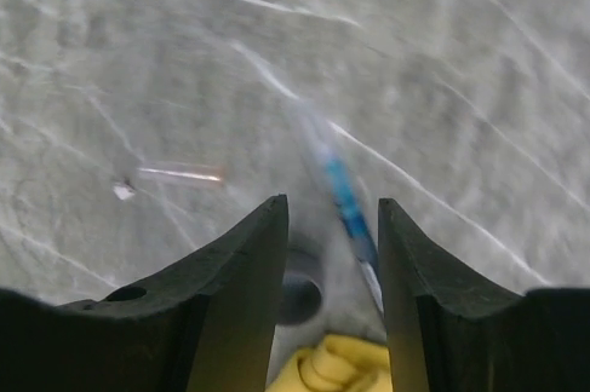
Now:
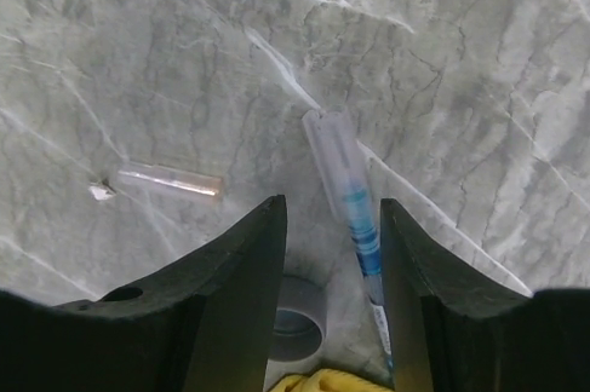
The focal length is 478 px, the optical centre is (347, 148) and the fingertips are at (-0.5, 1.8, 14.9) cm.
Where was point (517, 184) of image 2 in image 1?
[466, 143]
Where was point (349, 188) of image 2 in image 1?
[327, 161]
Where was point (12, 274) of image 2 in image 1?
[51, 277]
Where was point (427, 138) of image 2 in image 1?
[384, 112]
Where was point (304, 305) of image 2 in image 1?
[303, 270]
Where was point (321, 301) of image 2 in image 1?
[318, 270]
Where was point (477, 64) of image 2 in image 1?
[413, 46]
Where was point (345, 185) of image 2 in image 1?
[324, 159]
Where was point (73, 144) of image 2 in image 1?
[99, 152]
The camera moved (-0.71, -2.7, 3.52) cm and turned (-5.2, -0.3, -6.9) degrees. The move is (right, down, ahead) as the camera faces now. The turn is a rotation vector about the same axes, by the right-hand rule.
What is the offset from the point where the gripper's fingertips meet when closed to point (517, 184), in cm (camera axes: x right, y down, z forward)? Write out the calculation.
Match in image 1: (466, 143)
Lens distortion: small
Without the rotation = (466, 143) rotated by (5.2, 0.3, 6.9) degrees = (471, 114)
Shift in y = 114 − 184 = -70 px
Pixels from centre = 114 − 148 = -34 px
Depth = (focal length × move down − pixels from centre × move ahead) ÷ shift = (478 × (-2.7) − (-34) × 3.52) ÷ (-70) = (-1290.6 − (-119.68)) ÷ (-70) = -1170.92 ÷ (-70) = 16.7 cm
Right of the camera = (x − centre x) × depth ÷ focal length = (517 − 347) × 16.7 ÷ 478 = 5.9 cm
Down from the camera = (y − centre y) × depth ÷ focal length = (184 − 148) × 16.7 ÷ 478 = 1.3 cm
Offset = (right, down, depth) − fingertips = (5.9, 1.3, 16.7) − (-0.5, 1.8, 14.9) = (6.4, -0.5, 1.8) cm
Between the fingers? no
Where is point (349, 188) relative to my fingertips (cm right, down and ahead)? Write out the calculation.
Match in image 1: (327, 161)
Lens distortion: small
Without the rotation = (327, 161) rotated by (5.2, 0.3, 6.9) degrees = (331, 115)
Shift in y = 115 − 188 = -73 px
Pixels from centre = 115 − 148 = -33 px
Depth = (focal length × move down − pixels from centre × move ahead) ÷ shift = (478 × (-2.7) − (-33) × 3.52) ÷ (-73) = (-1290.6 − (-116.16)) ÷ (-73) = -1174.44 ÷ (-73) = 16.1 cm
Right of the camera = (x − centre x) × depth ÷ focal length = (349 − 347) × 16.1 ÷ 478 = 0.1 cm
Down from the camera = (y − centre y) × depth ÷ focal length = (188 − 148) × 16.1 ÷ 478 = 1.3 cm
Offset = (right, down, depth) − fingertips = (0.1, 1.3, 16.1) − (-0.5, 1.8, 14.9) = (0.6, -0.5, 1.2) cm
Between the fingers? maybe
